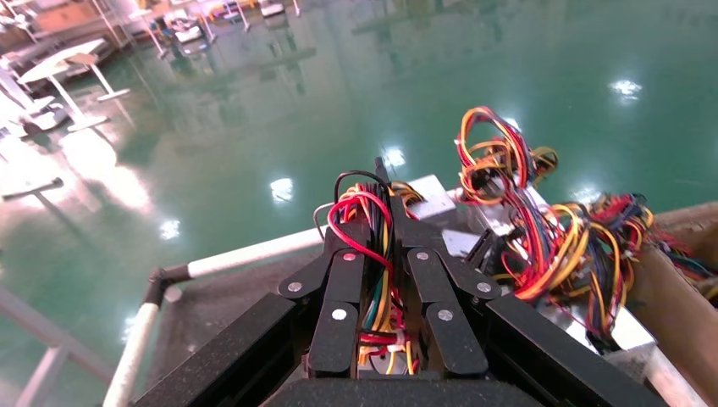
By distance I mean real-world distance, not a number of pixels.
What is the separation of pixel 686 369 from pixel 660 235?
163 millimetres

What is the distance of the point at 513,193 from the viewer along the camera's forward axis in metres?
0.352

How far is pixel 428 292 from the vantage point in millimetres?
104

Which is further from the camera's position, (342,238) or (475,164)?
(475,164)

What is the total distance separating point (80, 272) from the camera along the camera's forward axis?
2100mm

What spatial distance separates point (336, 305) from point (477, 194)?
1.327 ft

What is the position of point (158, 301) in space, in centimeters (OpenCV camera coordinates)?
(-33.4, 15.5, 60.9)

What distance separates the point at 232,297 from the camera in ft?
2.119

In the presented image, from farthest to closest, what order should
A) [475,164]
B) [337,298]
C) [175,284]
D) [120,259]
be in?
[120,259] > [175,284] > [475,164] > [337,298]

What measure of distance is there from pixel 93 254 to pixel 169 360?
205.5cm

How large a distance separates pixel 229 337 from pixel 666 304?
0.531m

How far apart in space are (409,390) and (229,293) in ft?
2.119

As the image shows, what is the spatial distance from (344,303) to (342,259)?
2.6 centimetres

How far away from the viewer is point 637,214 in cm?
46.0

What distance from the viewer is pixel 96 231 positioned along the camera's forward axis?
2.344 metres

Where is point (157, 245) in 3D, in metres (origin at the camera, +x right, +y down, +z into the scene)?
(-1.183, 0.219, 2.149)

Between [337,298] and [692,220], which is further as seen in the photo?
[692,220]

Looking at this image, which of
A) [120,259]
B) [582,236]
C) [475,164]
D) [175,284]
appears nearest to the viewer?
[582,236]

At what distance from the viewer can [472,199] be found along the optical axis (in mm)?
490

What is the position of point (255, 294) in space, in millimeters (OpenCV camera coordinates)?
(-182, 151, 641)

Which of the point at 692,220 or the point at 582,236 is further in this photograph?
the point at 692,220

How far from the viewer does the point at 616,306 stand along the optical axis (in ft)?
1.043

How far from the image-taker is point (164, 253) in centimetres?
210.0
